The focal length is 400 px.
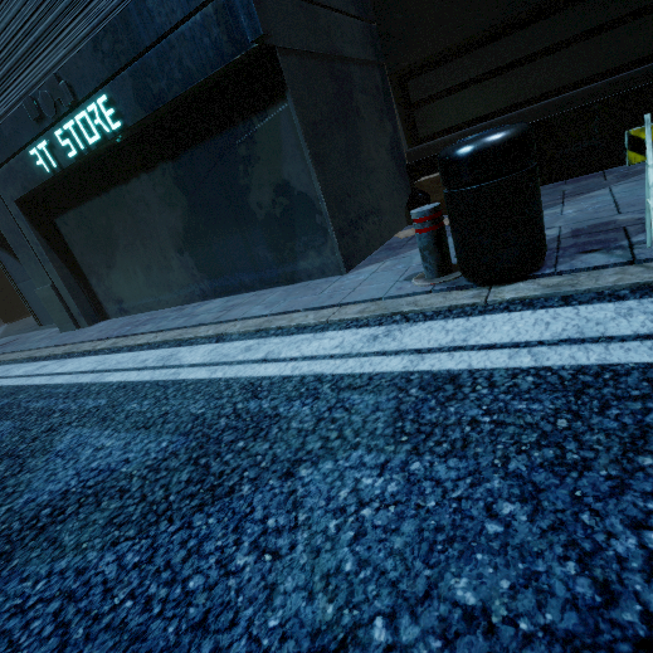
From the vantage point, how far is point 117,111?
467 centimetres

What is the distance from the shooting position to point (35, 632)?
131cm

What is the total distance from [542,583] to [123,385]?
345cm

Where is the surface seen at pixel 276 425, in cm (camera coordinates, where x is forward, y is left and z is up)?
(205, 26, -52)

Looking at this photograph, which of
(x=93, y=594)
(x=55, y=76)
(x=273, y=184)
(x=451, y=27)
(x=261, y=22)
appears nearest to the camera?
(x=93, y=594)

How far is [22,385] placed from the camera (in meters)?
4.80

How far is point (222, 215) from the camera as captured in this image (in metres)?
4.95

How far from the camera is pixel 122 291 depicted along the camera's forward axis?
6601 mm

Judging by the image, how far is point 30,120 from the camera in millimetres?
5418

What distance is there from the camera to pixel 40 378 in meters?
4.85

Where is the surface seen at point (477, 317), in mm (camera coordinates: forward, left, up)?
(2540, -958, 49)

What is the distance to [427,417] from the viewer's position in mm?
1705

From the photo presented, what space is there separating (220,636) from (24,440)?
2787 millimetres

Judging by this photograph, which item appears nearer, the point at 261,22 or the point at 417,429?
the point at 417,429

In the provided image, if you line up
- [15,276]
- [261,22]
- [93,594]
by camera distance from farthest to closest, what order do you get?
[15,276] → [261,22] → [93,594]

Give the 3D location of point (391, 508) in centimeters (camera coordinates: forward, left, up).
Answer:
(130, -22, -61)

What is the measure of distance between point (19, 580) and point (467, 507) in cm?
177

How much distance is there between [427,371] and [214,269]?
4021mm

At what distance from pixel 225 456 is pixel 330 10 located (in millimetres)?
5000

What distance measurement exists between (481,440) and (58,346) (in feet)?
22.7

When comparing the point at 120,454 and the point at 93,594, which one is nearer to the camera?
the point at 93,594

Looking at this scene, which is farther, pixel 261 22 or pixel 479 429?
pixel 261 22

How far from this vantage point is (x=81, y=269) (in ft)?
22.6
